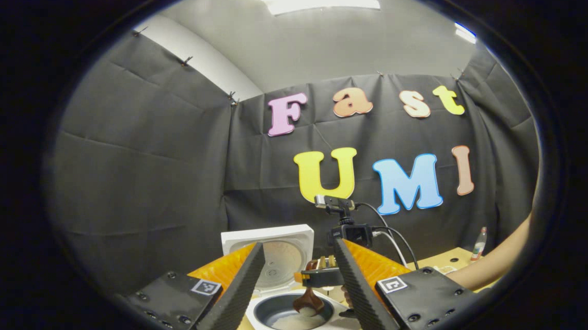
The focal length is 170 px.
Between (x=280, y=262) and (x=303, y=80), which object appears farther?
(x=303, y=80)

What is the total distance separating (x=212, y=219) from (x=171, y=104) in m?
0.796

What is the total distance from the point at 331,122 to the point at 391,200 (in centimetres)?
58.9

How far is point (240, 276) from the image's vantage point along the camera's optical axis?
85 mm

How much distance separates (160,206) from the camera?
555 millimetres

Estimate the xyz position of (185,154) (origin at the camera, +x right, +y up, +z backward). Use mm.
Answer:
(-598, 73, -764)

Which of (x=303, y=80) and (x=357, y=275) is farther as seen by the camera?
(x=303, y=80)

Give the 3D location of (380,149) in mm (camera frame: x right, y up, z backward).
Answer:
(453, 98, -776)

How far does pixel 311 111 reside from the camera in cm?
100.0

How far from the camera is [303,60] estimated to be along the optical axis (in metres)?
1.812

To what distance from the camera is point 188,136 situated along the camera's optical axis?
2.602 feet

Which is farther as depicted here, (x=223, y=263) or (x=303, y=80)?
(x=303, y=80)

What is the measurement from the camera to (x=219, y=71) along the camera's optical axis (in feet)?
4.880

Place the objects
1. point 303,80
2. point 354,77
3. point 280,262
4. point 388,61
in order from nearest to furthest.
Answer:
point 280,262, point 354,77, point 388,61, point 303,80

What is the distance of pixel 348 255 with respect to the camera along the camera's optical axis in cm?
11.1

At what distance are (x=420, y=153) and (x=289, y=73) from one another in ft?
7.036

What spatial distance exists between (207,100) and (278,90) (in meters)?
0.538

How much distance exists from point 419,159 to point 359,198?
40.7cm

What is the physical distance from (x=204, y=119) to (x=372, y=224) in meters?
1.207

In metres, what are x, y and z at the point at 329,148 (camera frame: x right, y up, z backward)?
(0.192, 0.102, -0.887)

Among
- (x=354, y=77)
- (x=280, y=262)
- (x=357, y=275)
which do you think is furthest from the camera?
(x=354, y=77)

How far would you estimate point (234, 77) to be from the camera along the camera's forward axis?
1.768m

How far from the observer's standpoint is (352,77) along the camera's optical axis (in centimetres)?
97.2
